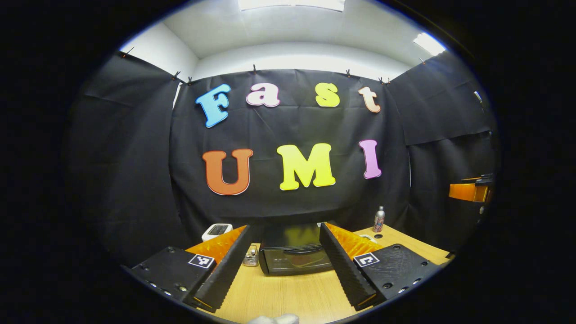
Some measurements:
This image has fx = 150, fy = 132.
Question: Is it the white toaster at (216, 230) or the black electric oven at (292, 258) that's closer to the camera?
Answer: black electric oven

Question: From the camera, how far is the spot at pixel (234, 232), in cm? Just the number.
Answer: 12.0

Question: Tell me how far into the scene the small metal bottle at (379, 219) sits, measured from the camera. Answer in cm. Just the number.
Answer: 60.0

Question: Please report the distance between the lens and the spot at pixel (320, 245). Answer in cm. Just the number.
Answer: 38.5

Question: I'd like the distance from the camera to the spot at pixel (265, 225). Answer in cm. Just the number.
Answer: 74.3

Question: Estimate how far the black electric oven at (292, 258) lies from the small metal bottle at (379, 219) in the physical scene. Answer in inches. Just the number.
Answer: 20.6

